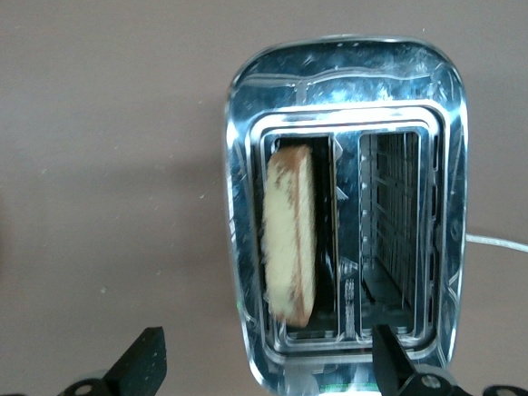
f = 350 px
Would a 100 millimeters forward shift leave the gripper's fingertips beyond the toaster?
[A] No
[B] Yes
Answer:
B
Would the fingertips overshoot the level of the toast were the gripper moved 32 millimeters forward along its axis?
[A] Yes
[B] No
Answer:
B
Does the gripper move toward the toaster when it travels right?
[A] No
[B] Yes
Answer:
B
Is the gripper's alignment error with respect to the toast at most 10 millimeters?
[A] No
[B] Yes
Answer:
A
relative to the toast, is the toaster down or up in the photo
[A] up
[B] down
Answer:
A
